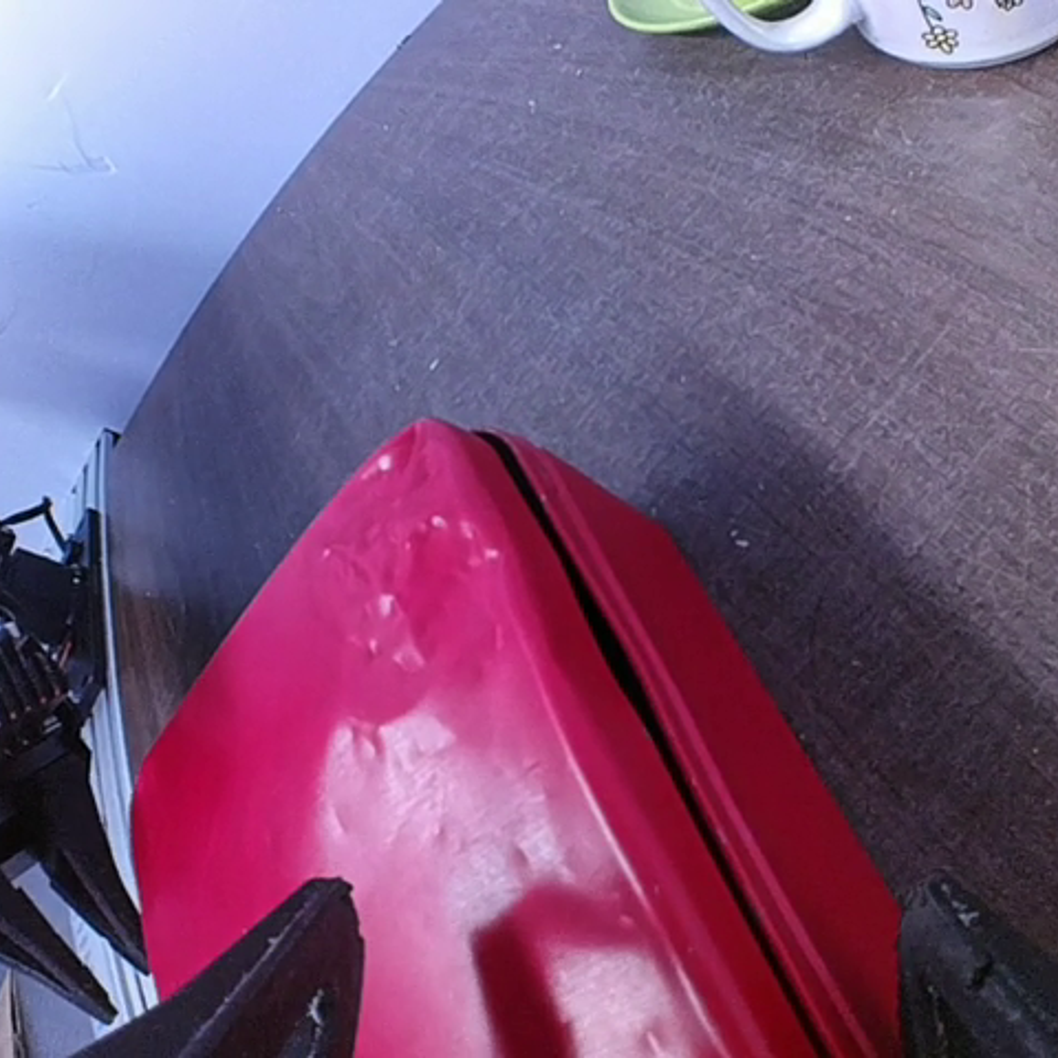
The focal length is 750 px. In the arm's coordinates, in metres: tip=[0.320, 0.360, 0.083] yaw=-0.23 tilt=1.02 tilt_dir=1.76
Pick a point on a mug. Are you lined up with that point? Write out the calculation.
Mug: at (962, 34)
Where the gripper would land if lowered vertically: (625, 924)
Gap right in the image ≈ 0.099 m
Gap up in the image ≈ 0.210 m
Image right, in the arm's axes = (cos(yaw), sin(yaw)) = (cos(-0.23), sin(-0.23)) = (0.974, -0.228)
Image up, in the arm's axes = (-sin(yaw), cos(yaw)) = (0.228, 0.974)
Move = gap right · image right + gap up · image up = 0.099 · (0.974, -0.228) + 0.210 · (0.228, 0.974) = (0.144, 0.182) m
Target = tip + move = (0.320, 0.360) + (0.144, 0.182) = (0.464, 0.542) m
Length of the move = √(0.144² + 0.182²) = 0.232 m
Lined up (within 0.02 m)? 0.232 ≥ 0.02, so no
